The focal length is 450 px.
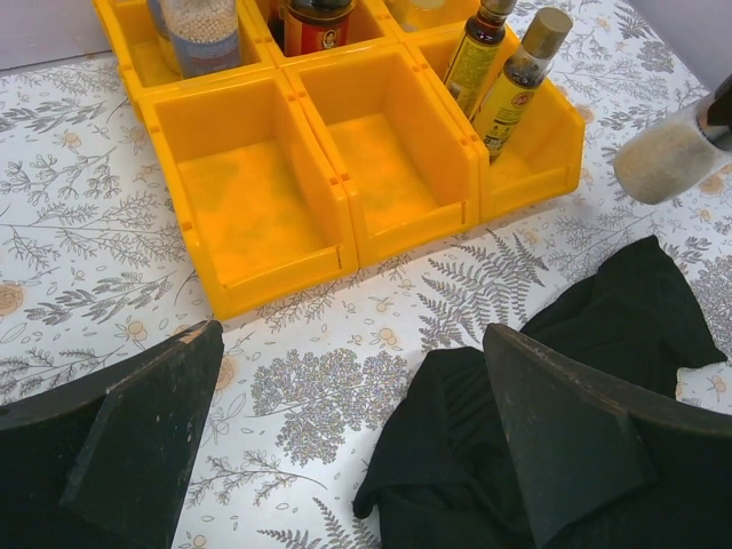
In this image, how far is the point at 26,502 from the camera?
64 mm

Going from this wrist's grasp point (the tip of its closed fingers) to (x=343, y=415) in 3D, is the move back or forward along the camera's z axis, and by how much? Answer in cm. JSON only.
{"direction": "forward", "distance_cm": 20.1}

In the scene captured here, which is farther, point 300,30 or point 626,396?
point 300,30

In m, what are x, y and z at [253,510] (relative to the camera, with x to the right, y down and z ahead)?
(-0.073, 0.164, 0.315)

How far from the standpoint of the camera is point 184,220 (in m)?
0.31

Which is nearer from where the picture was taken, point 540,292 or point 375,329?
point 375,329

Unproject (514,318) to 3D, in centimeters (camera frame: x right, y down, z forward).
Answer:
(14.2, 3.6, 40.5)

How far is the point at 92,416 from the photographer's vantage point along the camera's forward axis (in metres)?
0.08

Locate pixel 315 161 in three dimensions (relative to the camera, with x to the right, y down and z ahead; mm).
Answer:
(-33, -91, 348)

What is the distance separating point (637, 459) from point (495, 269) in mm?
367

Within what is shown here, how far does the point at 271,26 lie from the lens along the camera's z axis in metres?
0.46

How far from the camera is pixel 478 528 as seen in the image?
0.29m

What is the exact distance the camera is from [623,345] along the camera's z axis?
0.38m

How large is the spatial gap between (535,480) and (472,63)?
0.40 meters

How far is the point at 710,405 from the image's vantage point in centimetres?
40.0

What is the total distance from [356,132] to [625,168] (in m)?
0.25

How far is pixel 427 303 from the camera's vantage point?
1.309 feet

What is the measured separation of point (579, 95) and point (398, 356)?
405mm

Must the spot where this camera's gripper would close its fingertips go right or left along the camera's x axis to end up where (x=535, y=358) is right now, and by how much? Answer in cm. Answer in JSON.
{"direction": "right", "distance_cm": 4.5}

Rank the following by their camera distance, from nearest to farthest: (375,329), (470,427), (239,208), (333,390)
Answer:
1. (470,427)
2. (333,390)
3. (375,329)
4. (239,208)

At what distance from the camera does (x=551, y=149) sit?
44.2 cm

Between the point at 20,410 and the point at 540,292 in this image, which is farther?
the point at 540,292

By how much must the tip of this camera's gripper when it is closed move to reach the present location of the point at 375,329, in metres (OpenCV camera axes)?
(0.017, 0.026, 0.233)

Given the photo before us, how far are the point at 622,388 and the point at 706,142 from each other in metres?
0.34

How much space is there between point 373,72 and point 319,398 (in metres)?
0.30

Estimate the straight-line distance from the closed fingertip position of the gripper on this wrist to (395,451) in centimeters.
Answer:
19.2

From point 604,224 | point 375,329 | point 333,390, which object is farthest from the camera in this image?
point 604,224
